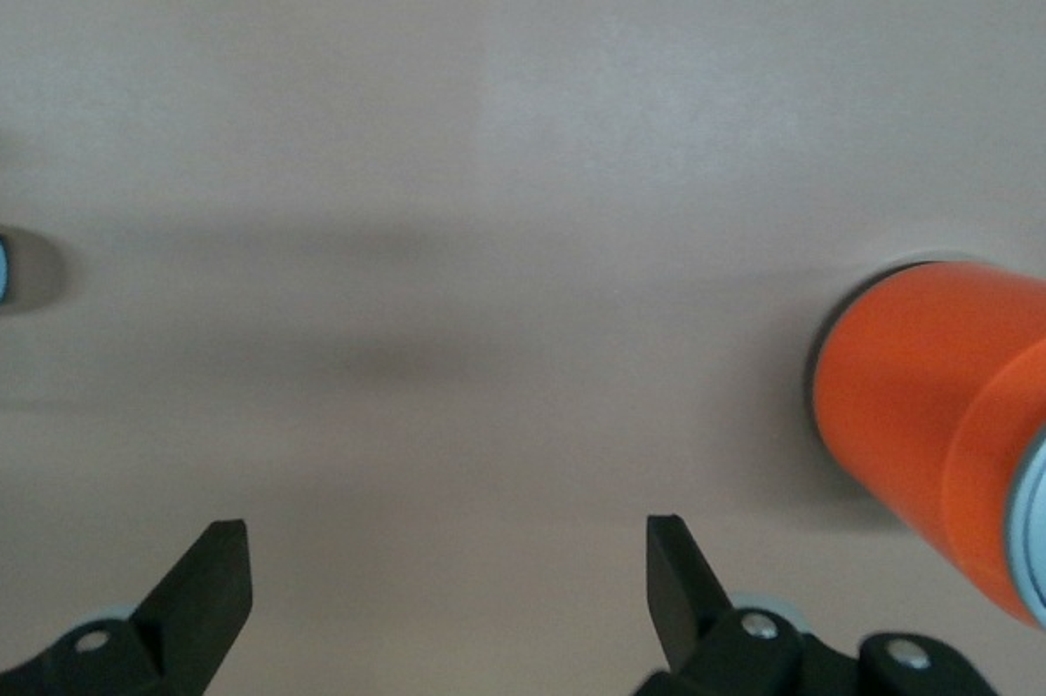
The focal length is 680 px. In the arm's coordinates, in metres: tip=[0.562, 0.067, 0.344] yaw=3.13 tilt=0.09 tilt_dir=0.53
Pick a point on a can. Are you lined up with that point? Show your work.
Can: at (944, 418)
Spot straight below the gripper: (508, 286)
Error right in the picture: about 0.236 m
Error up in the picture: about -0.046 m
Picture right, in the arm's axes = (cos(yaw), sin(yaw)) = (cos(3.13), sin(3.13)) = (-1.000, 0.012)
Picture up, in the arm's axes = (-sin(yaw), cos(yaw)) = (-0.012, -1.000)
Move = error right * picture right + error up * picture up = 0.236 * (-1.000, 0.012) + (-0.046) * (-0.012, -1.000) = (-0.235, 0.049) m
Goal = tip + move = (0.562, 0.067) + (-0.235, 0.049) = (0.327, 0.116) m
Distance to move = sqrt((-0.235)^2 + 0.049^2) = 0.240 m
Lined up (within 0.02 m)? 0.240 >= 0.02, so no
